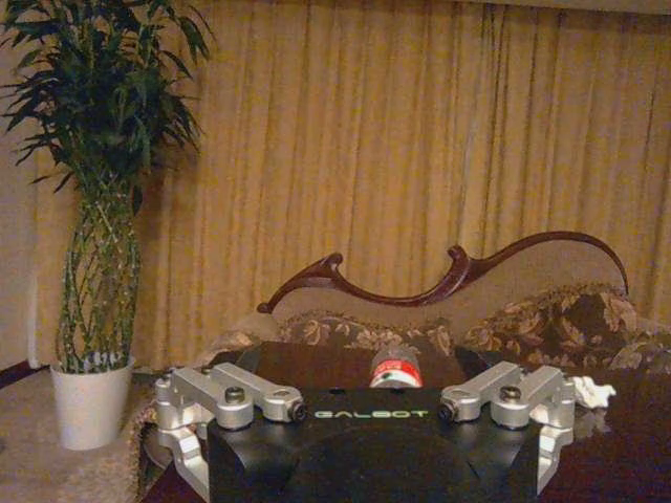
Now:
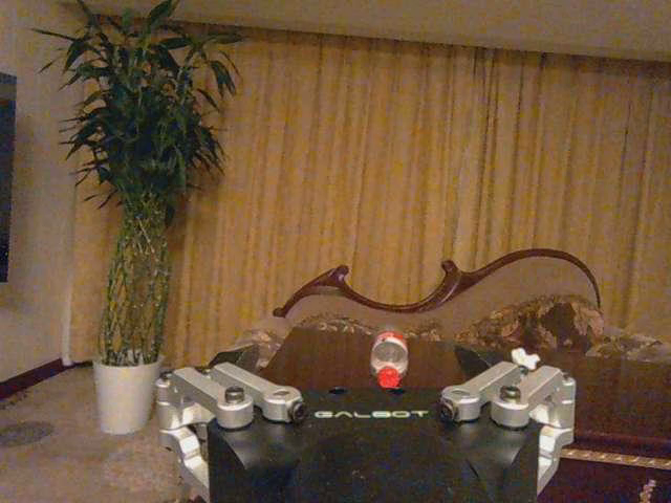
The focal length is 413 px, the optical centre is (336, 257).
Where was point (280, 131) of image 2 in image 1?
[264, 103]
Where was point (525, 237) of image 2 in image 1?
[540, 218]
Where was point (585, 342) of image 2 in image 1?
[617, 338]
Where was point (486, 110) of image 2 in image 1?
[496, 76]
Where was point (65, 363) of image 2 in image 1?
[32, 365]
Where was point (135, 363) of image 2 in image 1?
[102, 368]
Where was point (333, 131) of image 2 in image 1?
[324, 102]
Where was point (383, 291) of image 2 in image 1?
[382, 283]
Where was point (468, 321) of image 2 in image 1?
[479, 315]
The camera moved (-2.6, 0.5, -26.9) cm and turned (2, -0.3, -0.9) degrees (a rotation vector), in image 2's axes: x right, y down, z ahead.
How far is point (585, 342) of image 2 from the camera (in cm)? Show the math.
Match in image 1: (617, 338)
Lens distortion: small
Corrected for the turn = (617, 338) rotated by (-2, 0.3, 0.9) degrees = (621, 358)
Parallax in x = 621 - 585 = 36 px
Pixels from centre = 621 - 336 = 285 px
Depth = (focal length * move right - pixels from centre * move ahead) / parallax = (413 * (-2.6) - 285 * (-26.9)) / 36 = (-1073.8 - (-7666.5)) / 36 = 6592.7 / 36 = 183.1 cm
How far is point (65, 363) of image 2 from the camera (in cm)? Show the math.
Match in image 1: (32, 365)
Lens distortion: small
Corrected for the turn = (32, 365) rotated by (-2, 0.3, 0.9) degrees = (31, 375)
Parallax in x = 31 - 65 = -34 px
Pixels from centre = 31 - 336 = -305 px
Depth = (focal length * move right - pixels from centre * move ahead) / parallax = (413 * (-2.6) - (-305) * (-26.9)) / (-34) = (-1073.8 - 8204.5) / (-34) = -9278.3 / (-34) = 272.9 cm
